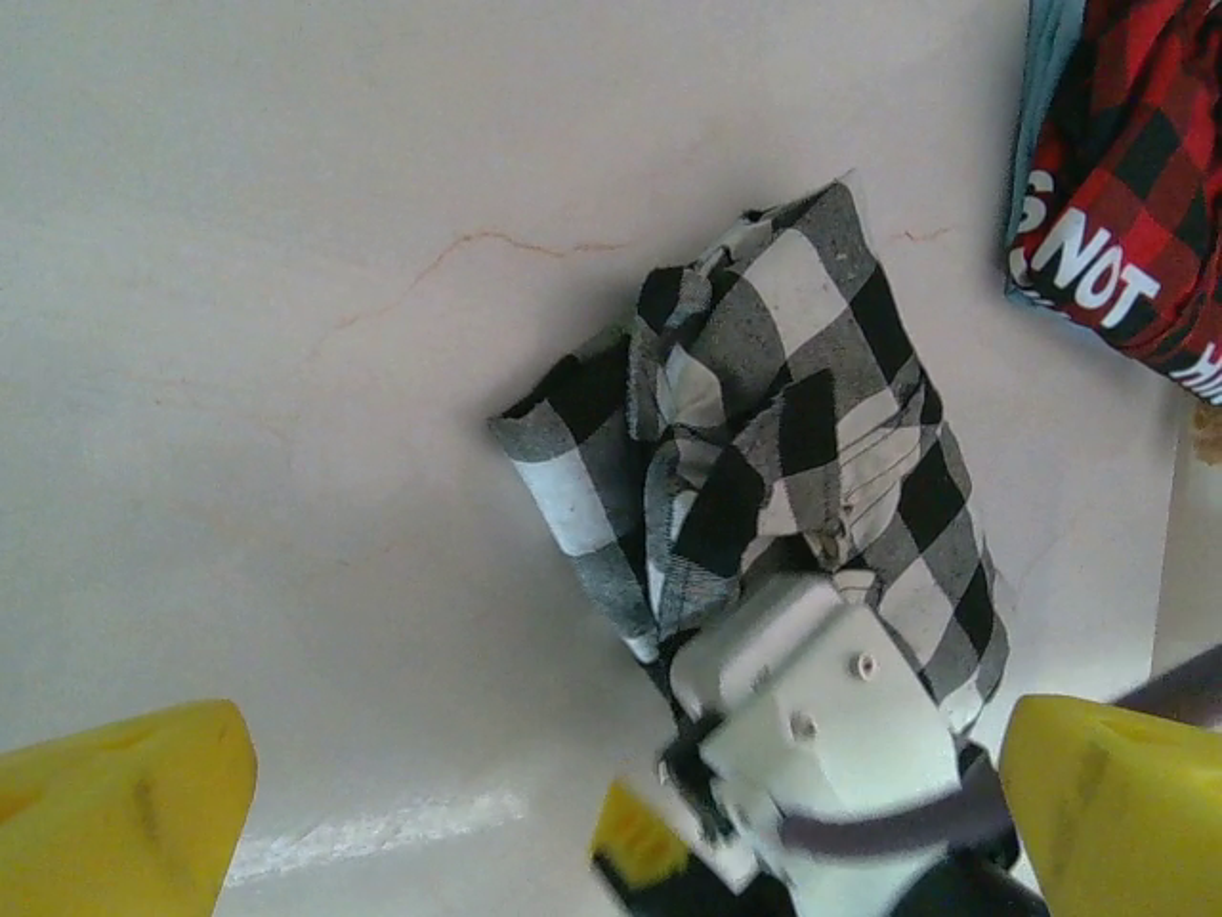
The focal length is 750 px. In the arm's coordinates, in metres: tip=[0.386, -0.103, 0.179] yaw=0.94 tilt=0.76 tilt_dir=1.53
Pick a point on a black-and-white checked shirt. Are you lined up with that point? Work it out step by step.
Black-and-white checked shirt: at (764, 440)
Going straight down, the gripper lands at: (289, 557)
Offset right in the picture ≈ 0.132 m
Offset up in the picture ≈ 0.032 m
Picture right, in the arm's axes = (cos(yaw), sin(yaw)) = (cos(0.94), sin(0.94)) = (0.590, 0.808)
Picture up, in the arm's axes = (-sin(yaw), cos(yaw)) = (-0.808, 0.590)
Move = offset right × picture right + offset up × picture up = 0.132 × (0.590, 0.808) + 0.032 × (-0.808, 0.590) = (0.052, 0.126) m
New position = tip + move = (0.386, -0.103) + (0.052, 0.126) = (0.438, 0.023) m
Distance to move = √(0.052² + 0.126²) = 0.136 m
Lined up (within 0.02 m)? 0.136 ≥ 0.02, so no
